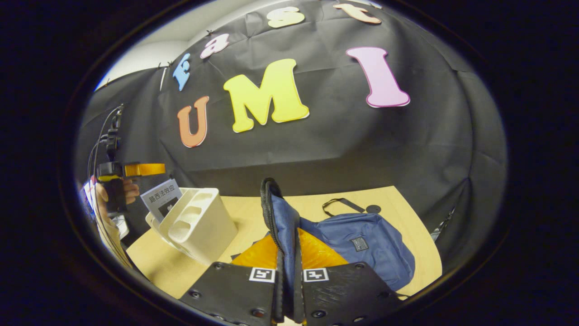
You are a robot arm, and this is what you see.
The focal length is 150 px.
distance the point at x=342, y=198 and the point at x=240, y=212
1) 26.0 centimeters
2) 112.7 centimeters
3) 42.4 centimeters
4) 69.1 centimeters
3)
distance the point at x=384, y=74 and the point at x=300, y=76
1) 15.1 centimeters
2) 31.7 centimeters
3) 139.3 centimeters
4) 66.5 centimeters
2)
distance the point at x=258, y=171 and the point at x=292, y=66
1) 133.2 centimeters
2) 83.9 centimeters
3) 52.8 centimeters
3)
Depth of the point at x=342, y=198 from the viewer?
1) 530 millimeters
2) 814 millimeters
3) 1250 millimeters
1)
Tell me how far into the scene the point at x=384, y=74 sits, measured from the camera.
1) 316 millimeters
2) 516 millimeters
1)
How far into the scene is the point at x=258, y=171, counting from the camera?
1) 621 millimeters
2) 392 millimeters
1)
